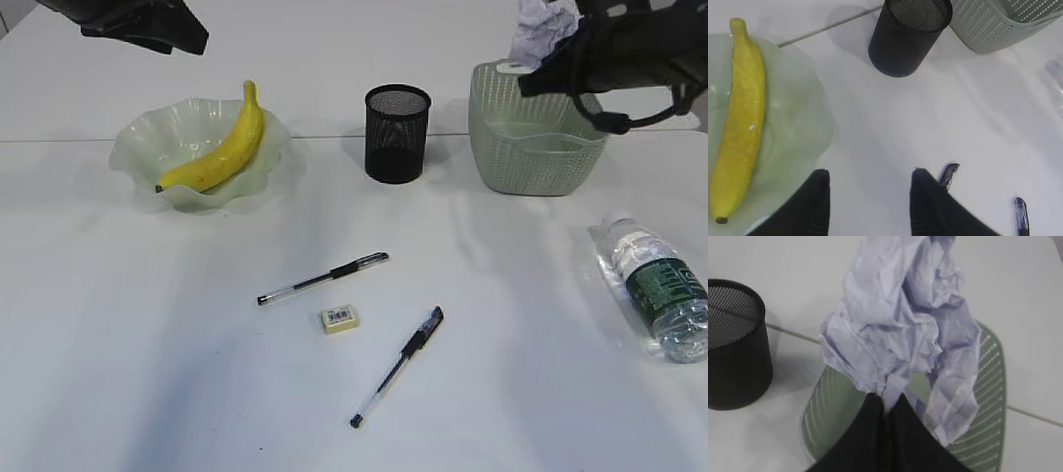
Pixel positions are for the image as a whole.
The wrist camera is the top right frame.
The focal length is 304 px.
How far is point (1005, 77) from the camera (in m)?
0.471
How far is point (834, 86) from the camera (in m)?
0.404
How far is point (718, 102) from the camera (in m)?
0.356
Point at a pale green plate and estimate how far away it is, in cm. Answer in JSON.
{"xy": [803, 102], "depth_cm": 35.7}
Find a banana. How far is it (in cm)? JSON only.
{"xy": [738, 121], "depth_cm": 31.7}
